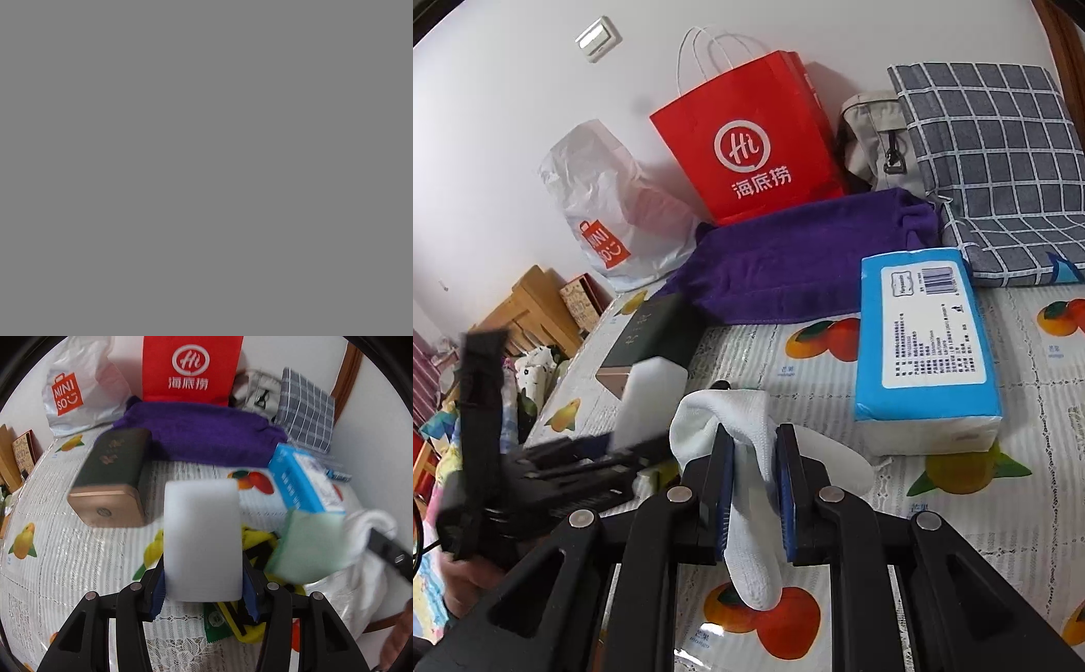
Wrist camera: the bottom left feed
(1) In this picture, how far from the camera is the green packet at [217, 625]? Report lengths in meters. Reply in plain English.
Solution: From the lens, the green packet at [217, 625] is about 0.127 meters away.
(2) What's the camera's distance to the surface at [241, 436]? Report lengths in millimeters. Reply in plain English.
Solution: Relative to the camera, the surface at [241, 436] sits at a depth of 318 millimeters.
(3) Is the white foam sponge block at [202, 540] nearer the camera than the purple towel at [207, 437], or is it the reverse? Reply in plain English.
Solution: Of the white foam sponge block at [202, 540] and the purple towel at [207, 437], the shallower in depth is the white foam sponge block.
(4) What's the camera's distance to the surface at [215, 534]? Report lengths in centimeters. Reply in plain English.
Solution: From the viewpoint of this photo, the surface at [215, 534] is 9.4 centimeters away.
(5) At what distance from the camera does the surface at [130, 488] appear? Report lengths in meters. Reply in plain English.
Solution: The surface at [130, 488] is at a depth of 0.127 meters.
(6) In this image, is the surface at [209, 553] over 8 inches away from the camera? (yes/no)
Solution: no
